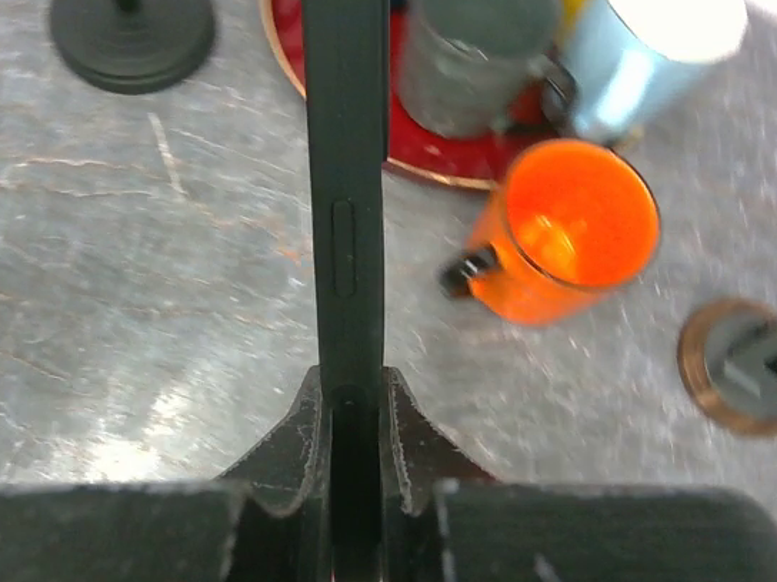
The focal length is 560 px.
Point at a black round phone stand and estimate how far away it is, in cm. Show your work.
Pixel: (133, 26)
Endpoints: (50, 26), (214, 26)
Apparent size = 214 − 50 = 164 px
Actual size ≈ 10.6 cm
Depth = focal length × actual size ÷ apparent size = 560 × 10.6 ÷ 164 = 36.2 cm
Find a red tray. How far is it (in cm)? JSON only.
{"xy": [470, 164], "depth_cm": 38.4}
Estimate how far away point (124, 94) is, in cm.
37.5
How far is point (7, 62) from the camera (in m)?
0.37
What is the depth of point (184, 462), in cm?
31.2
